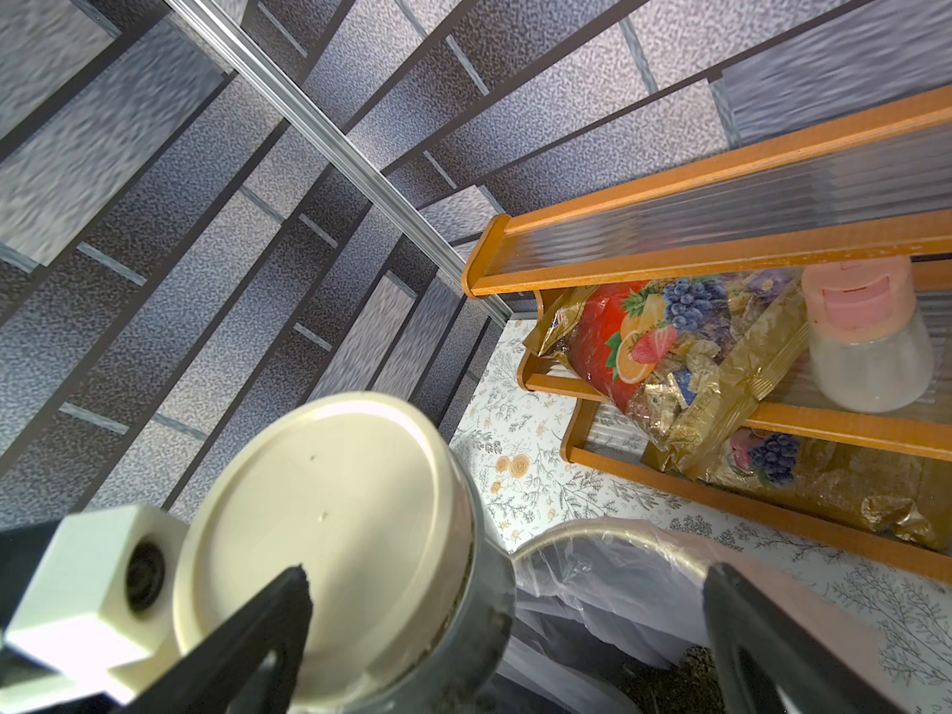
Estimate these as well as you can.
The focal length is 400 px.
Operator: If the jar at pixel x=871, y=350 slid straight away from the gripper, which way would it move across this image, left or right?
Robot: Right
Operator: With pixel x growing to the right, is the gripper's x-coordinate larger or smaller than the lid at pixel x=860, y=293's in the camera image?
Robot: Smaller
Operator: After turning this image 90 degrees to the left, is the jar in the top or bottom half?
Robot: Top
